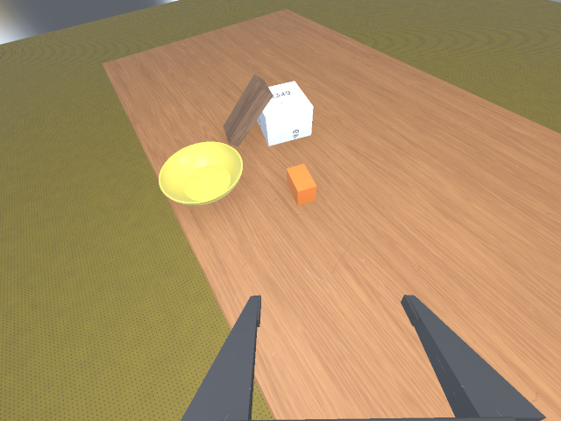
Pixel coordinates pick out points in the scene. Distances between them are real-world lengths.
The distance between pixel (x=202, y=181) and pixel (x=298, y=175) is 13.4 cm.
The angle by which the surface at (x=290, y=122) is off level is 90°.
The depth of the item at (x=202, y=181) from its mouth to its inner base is 2.5 cm.
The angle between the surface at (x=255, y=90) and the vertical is 42°.
